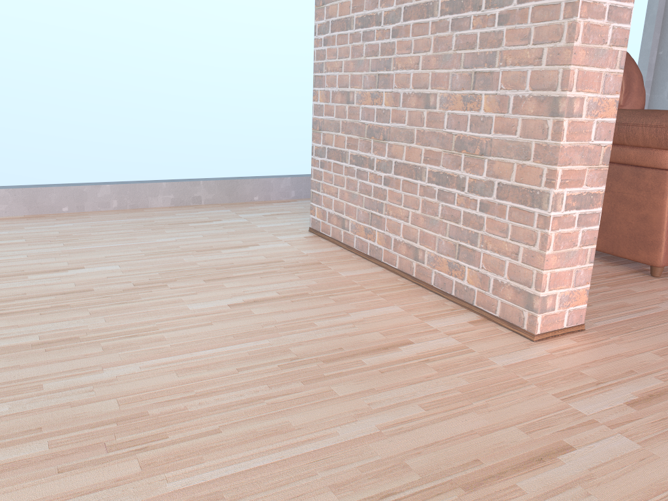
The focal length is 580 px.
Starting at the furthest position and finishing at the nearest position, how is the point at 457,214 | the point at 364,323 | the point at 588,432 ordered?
the point at 457,214
the point at 364,323
the point at 588,432

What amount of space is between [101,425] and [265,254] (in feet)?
4.21

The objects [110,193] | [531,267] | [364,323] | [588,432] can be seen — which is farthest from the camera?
[110,193]

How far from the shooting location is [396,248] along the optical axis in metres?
2.15

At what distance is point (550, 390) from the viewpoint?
4.37 ft

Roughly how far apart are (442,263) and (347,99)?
2.78ft

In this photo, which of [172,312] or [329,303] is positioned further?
[329,303]

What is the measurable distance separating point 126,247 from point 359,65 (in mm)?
1199

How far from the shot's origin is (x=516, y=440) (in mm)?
1131

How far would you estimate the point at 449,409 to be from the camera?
48.7 inches

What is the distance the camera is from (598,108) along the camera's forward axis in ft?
4.90

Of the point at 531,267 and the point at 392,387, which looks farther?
the point at 531,267

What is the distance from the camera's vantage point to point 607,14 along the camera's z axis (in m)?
1.43

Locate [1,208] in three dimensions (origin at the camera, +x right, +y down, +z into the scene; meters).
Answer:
(-1.64, -0.21, 2.86)

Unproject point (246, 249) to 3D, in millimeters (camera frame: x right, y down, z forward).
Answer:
(-366, -4, 2430)

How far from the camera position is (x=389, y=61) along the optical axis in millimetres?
2076

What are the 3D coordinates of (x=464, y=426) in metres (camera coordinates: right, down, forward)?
(0.26, 0.36, 1.17)

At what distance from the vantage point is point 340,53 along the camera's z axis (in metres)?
2.38

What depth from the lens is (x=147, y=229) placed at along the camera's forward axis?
2708mm

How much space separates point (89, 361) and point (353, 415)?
0.66m

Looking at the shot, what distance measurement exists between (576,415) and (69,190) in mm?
2659

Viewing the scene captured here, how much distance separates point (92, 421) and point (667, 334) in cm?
155

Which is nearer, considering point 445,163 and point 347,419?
point 347,419
